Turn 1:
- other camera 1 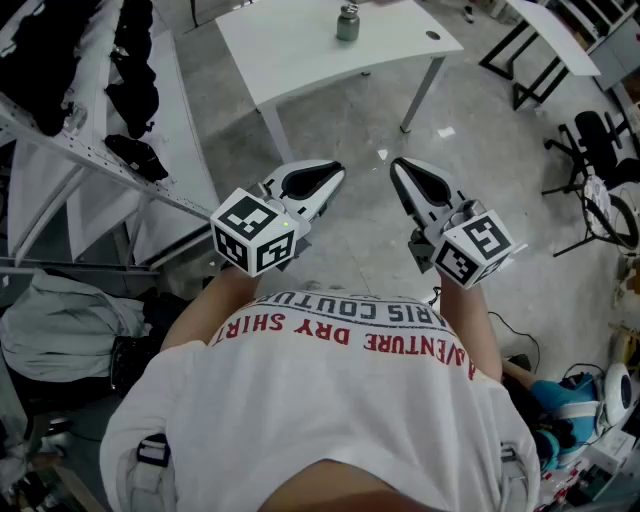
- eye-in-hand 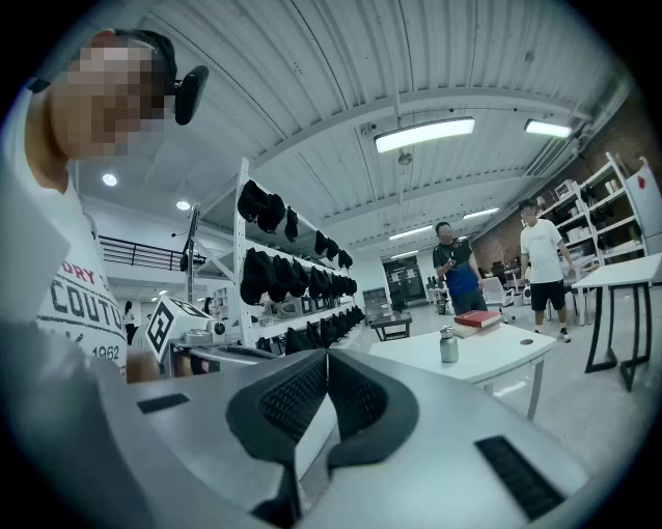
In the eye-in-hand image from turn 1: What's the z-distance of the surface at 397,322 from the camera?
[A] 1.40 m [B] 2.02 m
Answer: [B] 2.02 m
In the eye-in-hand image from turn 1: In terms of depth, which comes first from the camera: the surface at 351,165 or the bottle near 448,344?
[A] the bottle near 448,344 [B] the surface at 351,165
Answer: [A] the bottle near 448,344
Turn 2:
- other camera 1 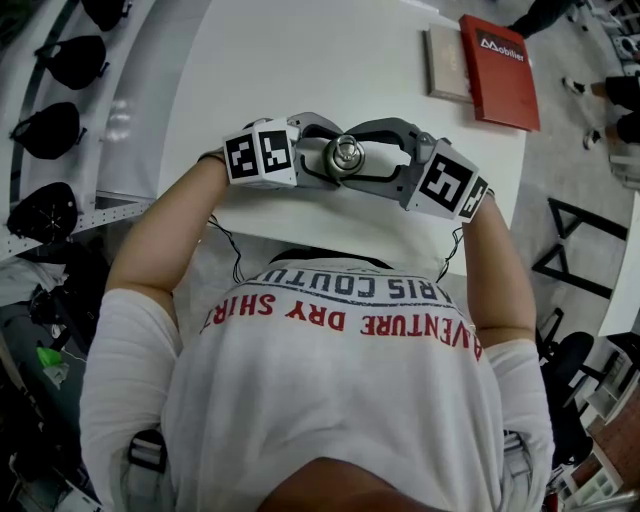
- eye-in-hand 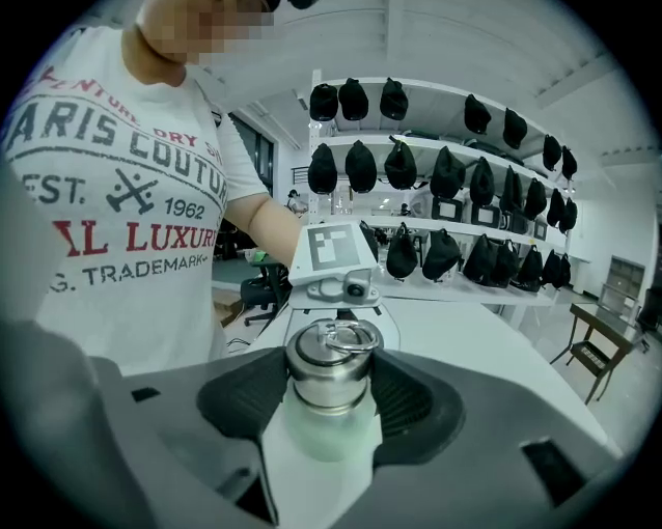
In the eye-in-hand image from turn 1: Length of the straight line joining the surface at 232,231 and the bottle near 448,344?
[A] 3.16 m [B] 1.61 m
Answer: [B] 1.61 m
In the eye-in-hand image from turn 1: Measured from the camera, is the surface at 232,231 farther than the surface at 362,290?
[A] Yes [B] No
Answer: [B] No
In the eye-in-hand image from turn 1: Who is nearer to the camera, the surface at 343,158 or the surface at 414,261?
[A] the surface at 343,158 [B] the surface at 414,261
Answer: [A] the surface at 343,158
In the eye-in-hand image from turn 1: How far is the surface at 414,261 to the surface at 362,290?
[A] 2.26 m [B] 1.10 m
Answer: [A] 2.26 m
